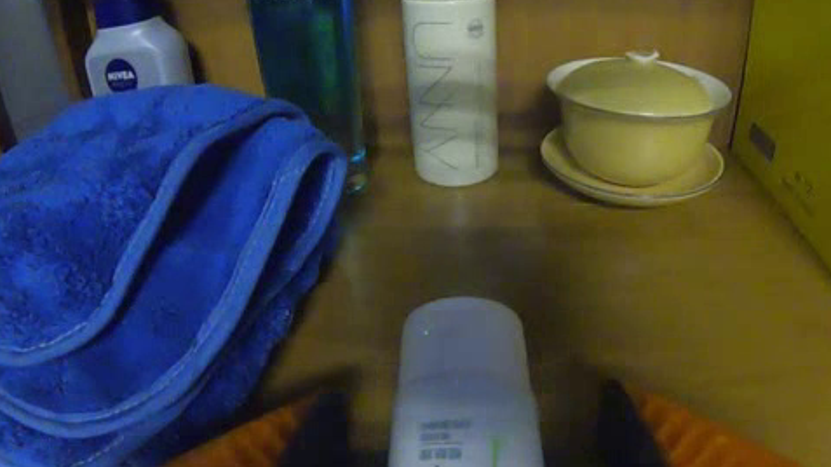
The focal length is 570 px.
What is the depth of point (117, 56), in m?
0.27
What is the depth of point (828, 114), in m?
0.21
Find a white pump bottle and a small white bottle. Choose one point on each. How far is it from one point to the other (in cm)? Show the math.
White pump bottle: pixel (448, 28), depth ≈ 24.9 cm
Small white bottle: pixel (138, 49), depth ≈ 26.6 cm
Gap in the image plane ≈ 17.1 cm
Depth gap = 26.6 - 24.9 = 1.7 cm
Straight-line distance = √(gap in the image plane² + depth gap²) = √(17.1² + 1.7²) = 17.2 cm
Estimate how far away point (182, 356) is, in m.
0.13
